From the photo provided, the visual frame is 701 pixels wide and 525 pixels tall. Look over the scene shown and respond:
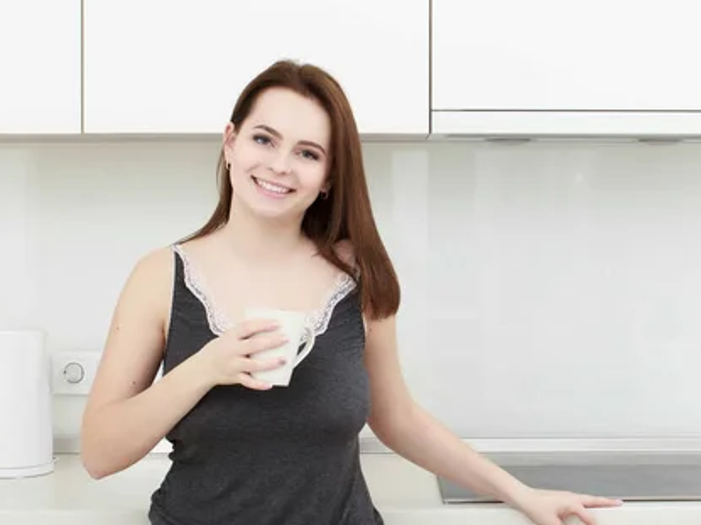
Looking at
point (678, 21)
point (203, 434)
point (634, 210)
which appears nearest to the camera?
point (203, 434)

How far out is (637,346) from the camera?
2318mm

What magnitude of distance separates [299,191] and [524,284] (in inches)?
33.9

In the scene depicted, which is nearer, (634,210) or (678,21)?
(678,21)

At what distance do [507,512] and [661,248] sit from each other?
780mm

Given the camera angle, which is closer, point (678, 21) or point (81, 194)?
point (678, 21)

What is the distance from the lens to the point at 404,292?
2.32 metres

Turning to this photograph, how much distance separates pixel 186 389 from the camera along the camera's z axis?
148cm

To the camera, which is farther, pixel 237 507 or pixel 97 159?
pixel 97 159

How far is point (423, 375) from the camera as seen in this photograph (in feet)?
7.65

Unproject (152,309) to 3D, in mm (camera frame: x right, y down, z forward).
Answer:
(-265, 64, 1604)

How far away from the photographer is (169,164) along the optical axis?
2325 mm

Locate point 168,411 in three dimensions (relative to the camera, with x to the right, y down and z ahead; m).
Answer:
(-0.23, 0.19, 1.51)

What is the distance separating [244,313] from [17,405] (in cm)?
71

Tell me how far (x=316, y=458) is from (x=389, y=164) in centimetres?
86

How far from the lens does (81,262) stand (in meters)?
2.34

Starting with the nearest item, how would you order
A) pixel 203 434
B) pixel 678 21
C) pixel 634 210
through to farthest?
1. pixel 203 434
2. pixel 678 21
3. pixel 634 210

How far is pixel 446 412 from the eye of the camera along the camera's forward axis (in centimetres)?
233

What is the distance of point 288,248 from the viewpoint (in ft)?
5.53

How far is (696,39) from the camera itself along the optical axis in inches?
75.6

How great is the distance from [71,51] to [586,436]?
3.95 ft

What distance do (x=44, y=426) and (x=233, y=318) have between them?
2.27 ft

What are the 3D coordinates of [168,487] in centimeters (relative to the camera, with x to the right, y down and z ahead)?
(-25, 31, 165)
